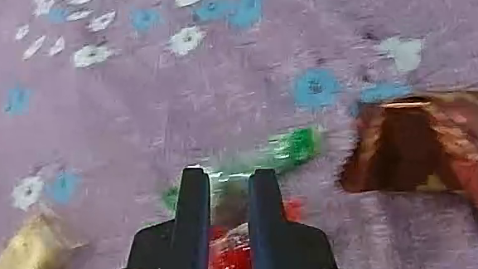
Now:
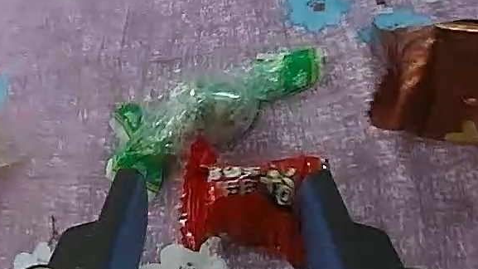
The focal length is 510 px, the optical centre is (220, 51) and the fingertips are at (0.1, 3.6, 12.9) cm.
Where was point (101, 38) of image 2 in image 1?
[148, 134]
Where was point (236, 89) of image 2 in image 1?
[251, 168]
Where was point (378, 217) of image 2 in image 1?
[367, 260]
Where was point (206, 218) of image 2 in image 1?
out of view
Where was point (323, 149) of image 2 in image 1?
[324, 209]
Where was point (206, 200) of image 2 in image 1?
[230, 259]
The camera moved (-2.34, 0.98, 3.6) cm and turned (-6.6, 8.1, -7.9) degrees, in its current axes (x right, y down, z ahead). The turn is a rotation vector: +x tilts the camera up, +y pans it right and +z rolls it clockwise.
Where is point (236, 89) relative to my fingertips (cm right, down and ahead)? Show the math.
Match in image 1: (251, 168)
Lens distortion: small
Corrected for the turn = (251, 168) rotated by (6.6, -8.1, 7.9) degrees = (167, 106)
Shift in x = 167 - 236 = -69 px
Pixels from centre = 167 - 220 = -53 px
Depth = (focal length * move right - pixels from centre * move ahead) / shift = (510 * (-2.34) - (-53) * 3.6) / (-69) = (-1193.4 - (-190.8)) / (-69) = -1002.6 / (-69) = 14.5 cm
Right of the camera = (x - centre x) * depth / focal length = (236 - 220) * 14.5 / 510 = 0.5 cm
Down from the camera = (y - centre y) * depth / focal length = (89 - 51) * 14.5 / 510 = 1.1 cm
Offset = (right, down, depth) - fingertips = (0.5, 1.1, 14.5) - (0.1, 3.6, 12.9) = (0.4, -2.5, 1.6) cm
Between the fingers? no
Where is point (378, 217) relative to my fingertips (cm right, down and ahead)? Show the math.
Match in image 1: (367, 260)
Lens distortion: large, but it mostly cancels out here
Corrected for the turn = (367, 260) rotated by (6.6, -8.1, 7.9) degrees = (263, 202)
Shift in x = 263 - 378 = -115 px
Pixels from centre = 263 - 220 = 43 px
Depth = (focal length * move right - pixels from centre * move ahead) / shift = (510 * (-2.34) - 43 * 3.6) / (-115) = (-1193.4 - 154.8) / (-115) = -1348.2 / (-115) = 11.7 cm
Right of the camera: about 3.9 cm
Down from the camera: about 4.1 cm
Offset = (right, down, depth) - fingertips = (3.9, 4.1, 11.7) - (0.1, 3.6, 12.9) = (3.8, 0.5, -1.2) cm
Between the fingers? maybe
